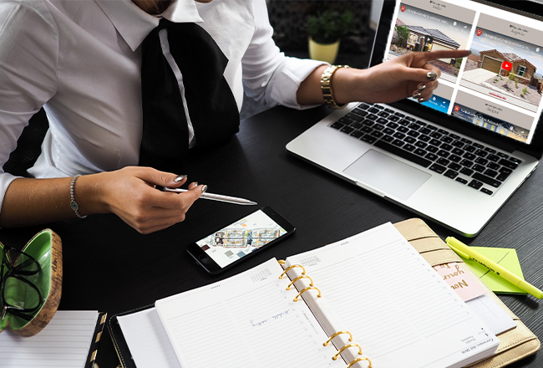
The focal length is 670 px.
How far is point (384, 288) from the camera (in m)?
0.692
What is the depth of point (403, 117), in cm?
94.3
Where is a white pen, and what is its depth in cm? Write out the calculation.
Location: (215, 196)
Endpoints: (164, 188), (257, 203)
Apparent size = √((257 - 164)² + (203 - 188)²) = 94 px
Real size ≈ 11.2 cm
Depth = focal length · real size / apparent size = 670 · 11.2 / 94 = 79.8 cm
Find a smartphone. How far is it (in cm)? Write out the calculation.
Location: (240, 240)
Endpoints: (195, 259), (286, 220)
Apparent size = √((286 - 195)² + (259 - 220)²) = 99 px
Real size ≈ 11.4 cm
Depth = focal length · real size / apparent size = 670 · 11.4 / 99 = 77.2 cm
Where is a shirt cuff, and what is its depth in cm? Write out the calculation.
Location: (291, 81)
Endpoints: (276, 103), (307, 58)
Apparent size = √((307 - 276)² + (103 - 58)²) = 55 px
Real size ≈ 8.0 cm
Depth = focal length · real size / apparent size = 670 · 8.0 / 55 = 97.5 cm
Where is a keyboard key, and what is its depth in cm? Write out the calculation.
Location: (403, 154)
Endpoints: (376, 142), (429, 165)
Apparent size = √((429 - 376)² + (165 - 142)²) = 58 px
Real size ≈ 7.6 cm
Depth = focal length · real size / apparent size = 670 · 7.6 / 58 = 87.8 cm
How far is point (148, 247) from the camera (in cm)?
76.4
